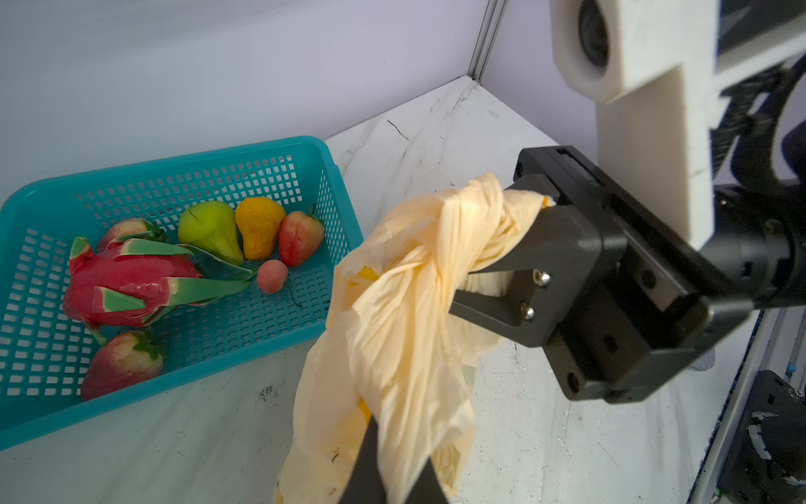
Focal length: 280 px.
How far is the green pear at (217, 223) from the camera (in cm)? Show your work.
Real size ≈ 6.3 cm
Edge pixels: (207, 250), (226, 204)
Apparent size = sqrt((226 - 207)^2 + (250 - 204)^2) = 50 px
Distance from the camera = focal length * real size / apparent size = 280 * 6.3 / 50 = 35.3 cm
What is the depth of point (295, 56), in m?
0.434
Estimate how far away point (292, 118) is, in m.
0.499
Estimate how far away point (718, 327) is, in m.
0.082
